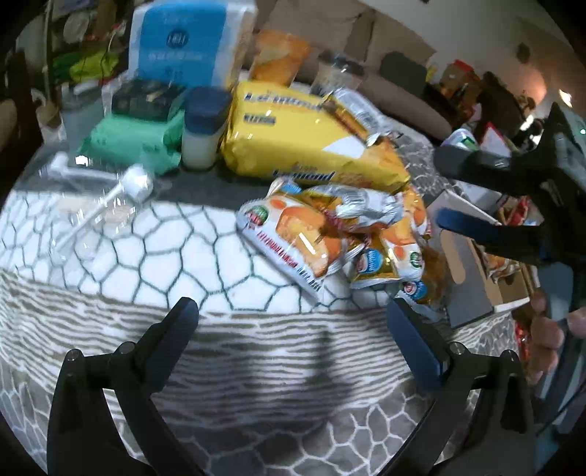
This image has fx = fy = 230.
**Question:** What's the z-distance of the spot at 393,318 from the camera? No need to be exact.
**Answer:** 4 inches

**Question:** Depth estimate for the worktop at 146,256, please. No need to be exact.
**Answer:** 6 inches

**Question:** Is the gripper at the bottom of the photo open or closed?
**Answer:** It is open

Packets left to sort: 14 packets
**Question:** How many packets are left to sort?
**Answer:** There are 14 packets left to sort.

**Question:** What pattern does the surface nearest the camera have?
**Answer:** It has pale, irregular stone-like patches separated by dark lines.

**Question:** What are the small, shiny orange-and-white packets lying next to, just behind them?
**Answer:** A large yellow package

